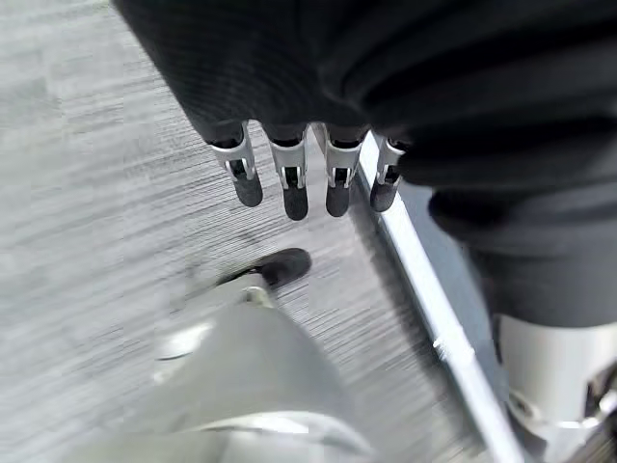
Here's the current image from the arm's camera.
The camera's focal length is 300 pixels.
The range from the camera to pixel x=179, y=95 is 8.0 centimetres.
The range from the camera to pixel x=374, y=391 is 56.2 centimetres.
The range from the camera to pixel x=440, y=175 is 6.3 centimetres.
